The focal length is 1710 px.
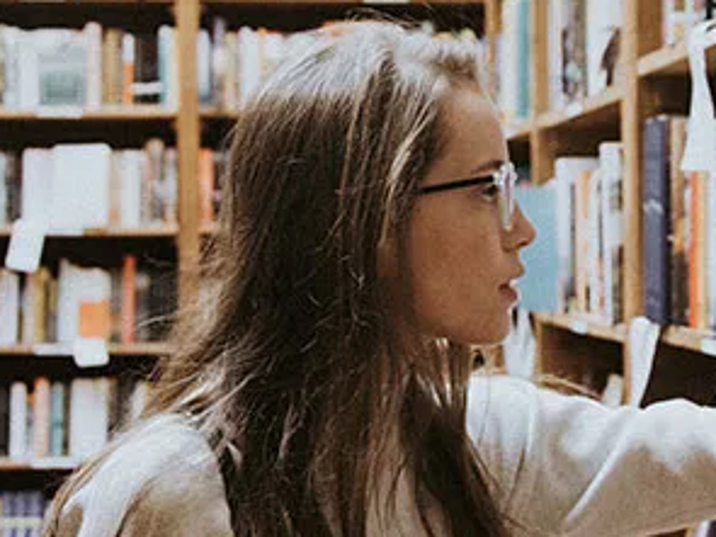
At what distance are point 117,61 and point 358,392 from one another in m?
4.00

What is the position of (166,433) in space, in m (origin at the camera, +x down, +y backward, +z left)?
(0.13, -1.35, 0.15)

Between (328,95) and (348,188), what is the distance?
0.28ft

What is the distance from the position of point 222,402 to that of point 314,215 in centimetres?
17

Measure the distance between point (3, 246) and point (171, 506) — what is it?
4.24 metres

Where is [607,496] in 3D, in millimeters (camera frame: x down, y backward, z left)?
(213, -1575, -234)

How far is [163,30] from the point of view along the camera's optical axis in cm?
528

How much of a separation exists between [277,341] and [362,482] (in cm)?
14

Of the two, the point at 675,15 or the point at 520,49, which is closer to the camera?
the point at 675,15

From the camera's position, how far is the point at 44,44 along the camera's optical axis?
5.21 meters

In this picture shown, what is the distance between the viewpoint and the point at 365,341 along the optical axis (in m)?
1.41

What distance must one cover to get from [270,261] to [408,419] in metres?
0.18

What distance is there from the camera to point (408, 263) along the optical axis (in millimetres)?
1433

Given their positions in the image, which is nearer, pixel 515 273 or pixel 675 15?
pixel 515 273

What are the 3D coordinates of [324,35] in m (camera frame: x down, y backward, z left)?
(-0.20, -1.52, 0.03)

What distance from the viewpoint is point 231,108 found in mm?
5265

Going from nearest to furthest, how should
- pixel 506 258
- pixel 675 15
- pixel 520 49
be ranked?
pixel 506 258, pixel 675 15, pixel 520 49

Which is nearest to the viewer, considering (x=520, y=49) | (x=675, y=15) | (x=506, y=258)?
(x=506, y=258)

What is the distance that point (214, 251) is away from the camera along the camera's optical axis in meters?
1.52

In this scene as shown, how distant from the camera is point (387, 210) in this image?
1.40m

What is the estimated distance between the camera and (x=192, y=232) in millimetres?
5176

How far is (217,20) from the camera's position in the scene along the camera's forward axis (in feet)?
17.5
